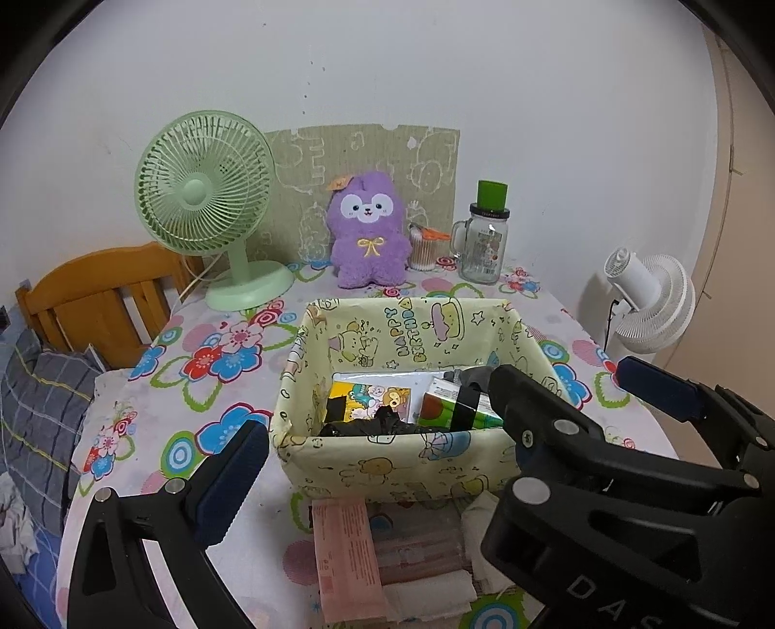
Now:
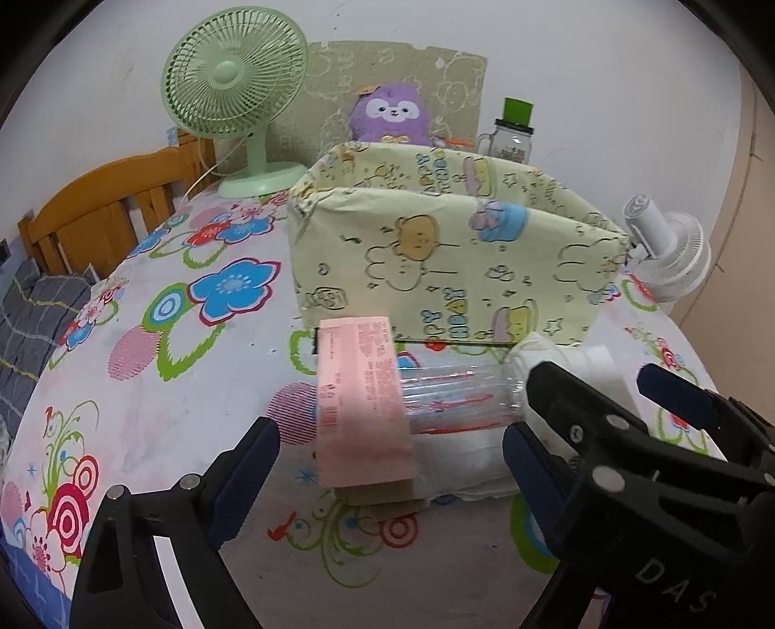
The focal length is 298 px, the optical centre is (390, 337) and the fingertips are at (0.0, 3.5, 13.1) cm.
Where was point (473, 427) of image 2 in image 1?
[430, 575]
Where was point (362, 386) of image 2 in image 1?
[347, 561]
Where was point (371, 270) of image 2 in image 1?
[345, 479]
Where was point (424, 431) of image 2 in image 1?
[393, 582]
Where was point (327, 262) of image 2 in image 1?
[310, 478]
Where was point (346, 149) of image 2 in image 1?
[316, 312]
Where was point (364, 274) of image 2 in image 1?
[340, 481]
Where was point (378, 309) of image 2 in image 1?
[355, 494]
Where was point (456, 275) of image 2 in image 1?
[412, 477]
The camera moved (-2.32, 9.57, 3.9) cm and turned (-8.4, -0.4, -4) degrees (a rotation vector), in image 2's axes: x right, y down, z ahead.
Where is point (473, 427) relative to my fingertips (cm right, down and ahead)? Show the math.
In image 1: (430, 575)
Lens distortion: too large to triangulate
Depth: about 13.7 cm
Right of the camera: about 4.1 cm
Down from the camera: about 4.4 cm
From the fingertips = (right, down, depth) - fingertips = (4.1, 4.4, 13.7) - (0.0, 3.5, 13.1) = (4.1, 0.9, 0.6) cm
Between the fingers? maybe
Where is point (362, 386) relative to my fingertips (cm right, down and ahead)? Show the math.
In image 1: (347, 561)
Lens distortion: too large to triangulate
Depth: about 13.0 cm
Right of the camera = (x - centre x) * depth / focal length = (362 - 390) * 13.0 / 298 = -1.2 cm
Down from the camera = (y - centre y) * depth / focal length = (386 - 337) * 13.0 / 298 = 2.1 cm
From the fingertips = (right, down, depth) - fingertips = (-1.2, 2.1, 13.0) - (0.0, 3.5, 13.1) = (-1.2, -1.4, -0.1) cm
Between the fingers? maybe
